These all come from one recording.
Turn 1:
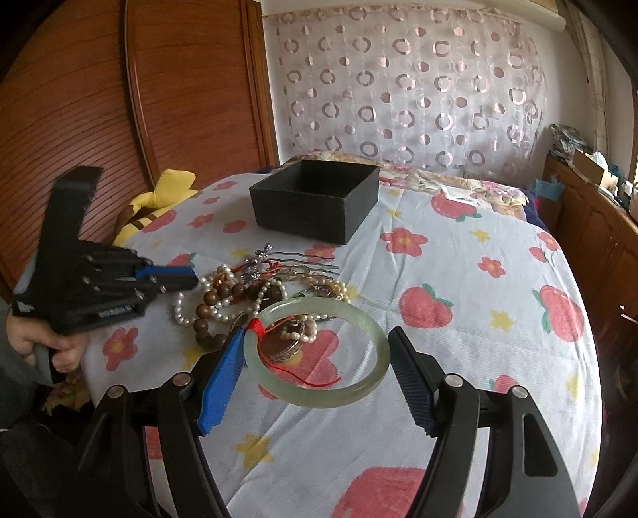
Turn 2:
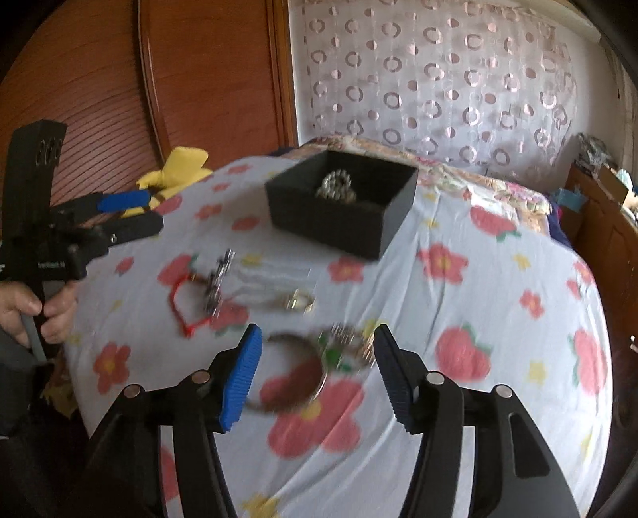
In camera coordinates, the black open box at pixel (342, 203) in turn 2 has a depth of 0.2 m.
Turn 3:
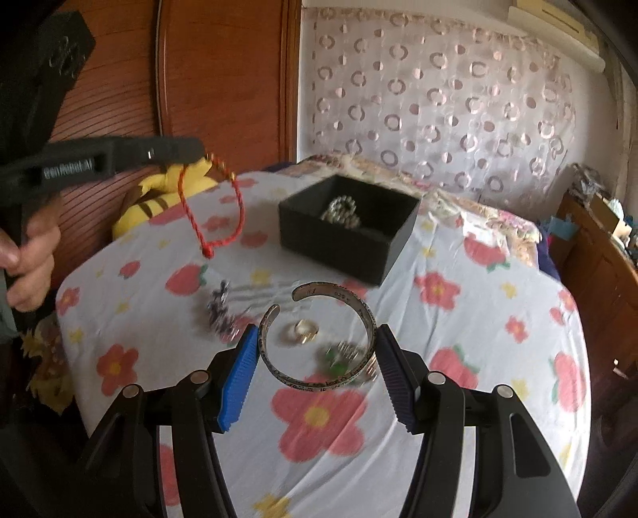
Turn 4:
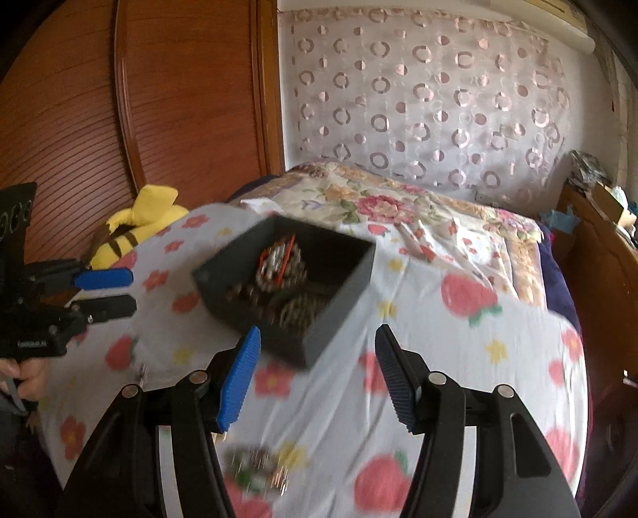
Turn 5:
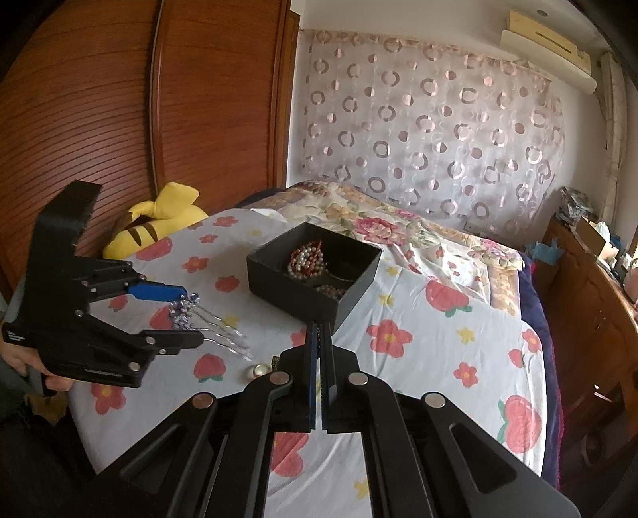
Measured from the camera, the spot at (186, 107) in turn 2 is 0.7 m away.
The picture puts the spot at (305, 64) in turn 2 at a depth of 1.6 m.
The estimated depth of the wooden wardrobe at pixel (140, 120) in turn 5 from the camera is 0.6 m.
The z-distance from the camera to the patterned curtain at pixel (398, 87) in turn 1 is 1.5 m.
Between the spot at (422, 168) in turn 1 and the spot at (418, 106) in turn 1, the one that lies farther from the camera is the spot at (422, 168) in turn 1.
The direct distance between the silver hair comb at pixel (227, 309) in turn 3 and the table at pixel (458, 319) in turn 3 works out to 0.2 m.
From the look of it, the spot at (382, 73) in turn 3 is 1.4 m from the camera.
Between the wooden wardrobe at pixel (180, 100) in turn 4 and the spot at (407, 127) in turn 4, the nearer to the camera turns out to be the wooden wardrobe at pixel (180, 100) in turn 4.
